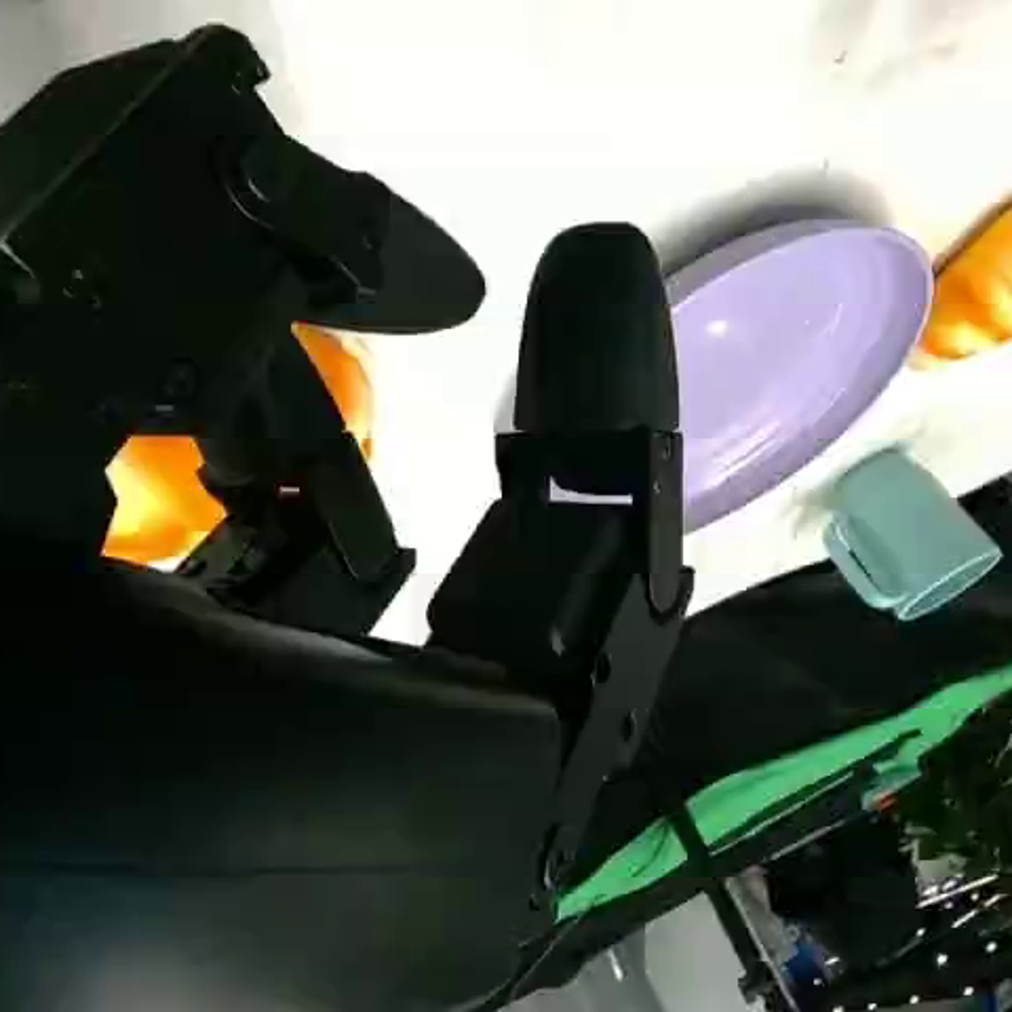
To move the mug farther from the middle of the picture, which way would it have to go, left or right? Return JSON.
Answer: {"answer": "right"}
Which side of the image centre has room free of the mug, right or left? Return JSON.
Answer: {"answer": "left"}
